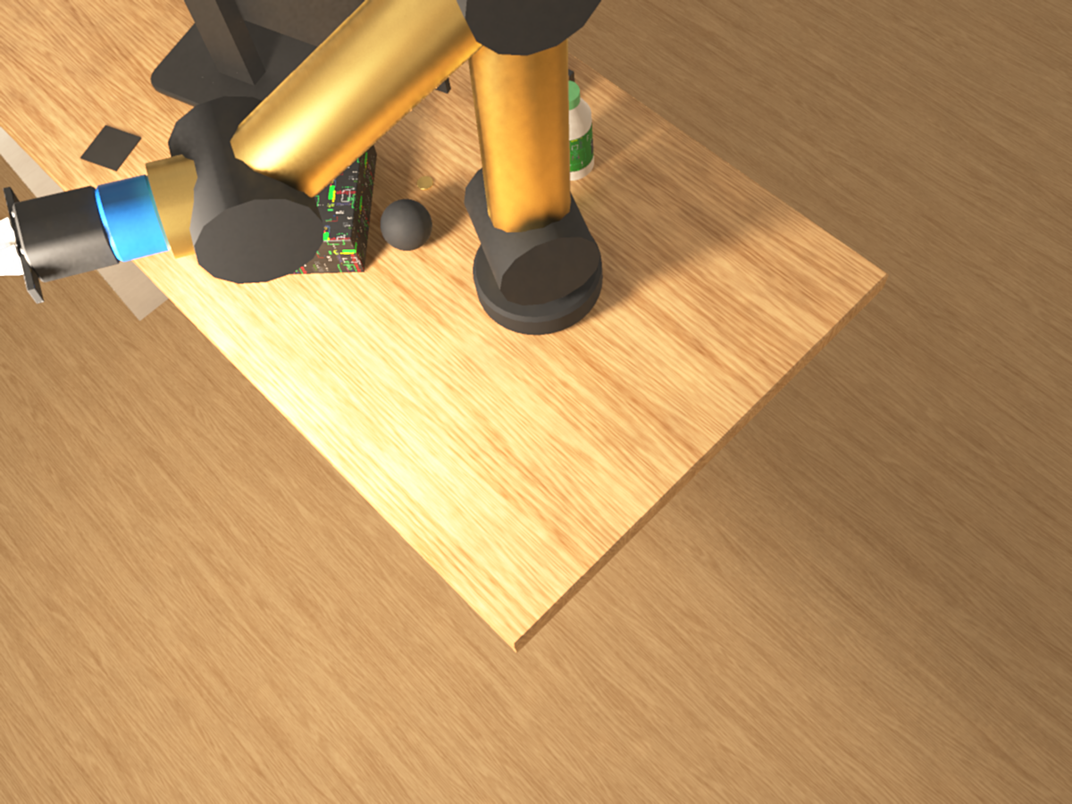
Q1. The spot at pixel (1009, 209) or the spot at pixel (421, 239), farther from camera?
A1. The spot at pixel (1009, 209).

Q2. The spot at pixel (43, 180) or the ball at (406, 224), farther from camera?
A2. The spot at pixel (43, 180).

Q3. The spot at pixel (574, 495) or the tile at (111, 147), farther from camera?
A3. The tile at (111, 147).

